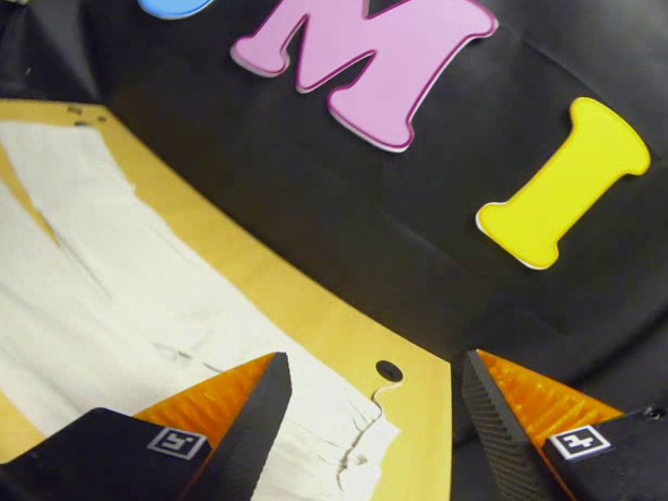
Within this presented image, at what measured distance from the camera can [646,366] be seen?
477mm

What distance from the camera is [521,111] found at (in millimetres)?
383

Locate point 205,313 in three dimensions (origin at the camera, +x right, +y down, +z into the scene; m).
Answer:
(-0.165, 0.096, 0.424)

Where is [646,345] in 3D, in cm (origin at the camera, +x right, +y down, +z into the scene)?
(60.1, 25.0, 46.2)

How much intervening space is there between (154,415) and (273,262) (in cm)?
54.6

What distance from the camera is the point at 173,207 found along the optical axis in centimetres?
57.4

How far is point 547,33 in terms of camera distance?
31.9 centimetres

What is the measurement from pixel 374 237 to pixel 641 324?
0.546 metres

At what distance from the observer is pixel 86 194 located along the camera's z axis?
0.440m

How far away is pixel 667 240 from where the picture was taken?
1.257ft

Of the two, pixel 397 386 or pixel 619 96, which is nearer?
pixel 619 96

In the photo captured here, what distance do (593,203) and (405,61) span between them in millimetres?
361

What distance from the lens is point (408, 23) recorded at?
0.366 metres

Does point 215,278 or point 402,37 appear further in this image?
point 215,278

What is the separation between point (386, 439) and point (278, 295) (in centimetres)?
30.2

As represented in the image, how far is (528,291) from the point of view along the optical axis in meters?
0.495

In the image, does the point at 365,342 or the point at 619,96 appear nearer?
the point at 619,96

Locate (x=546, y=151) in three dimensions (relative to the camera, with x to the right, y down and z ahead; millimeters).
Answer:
(291, -149, 396)

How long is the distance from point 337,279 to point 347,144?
0.857 ft

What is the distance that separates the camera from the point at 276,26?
0.417 meters

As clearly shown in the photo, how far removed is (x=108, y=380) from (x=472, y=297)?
51.7cm
